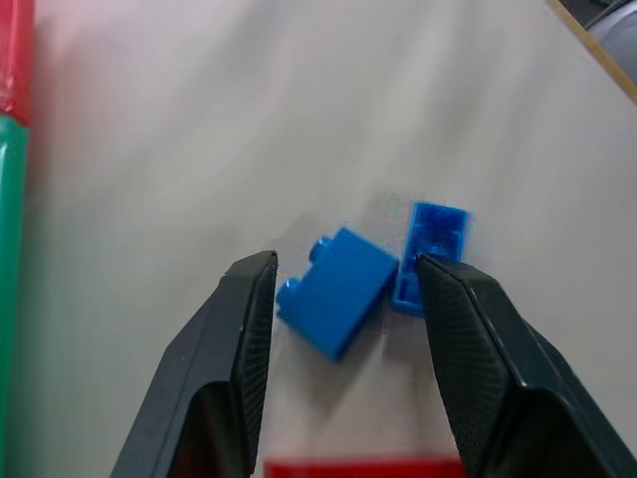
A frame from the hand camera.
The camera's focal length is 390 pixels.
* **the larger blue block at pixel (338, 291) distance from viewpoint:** 104 millimetres
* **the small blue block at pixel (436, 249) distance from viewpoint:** 113 millimetres
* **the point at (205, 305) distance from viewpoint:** 73 millimetres
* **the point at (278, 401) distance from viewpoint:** 106 millimetres
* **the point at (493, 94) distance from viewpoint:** 137 millimetres
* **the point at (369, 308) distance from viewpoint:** 104 millimetres
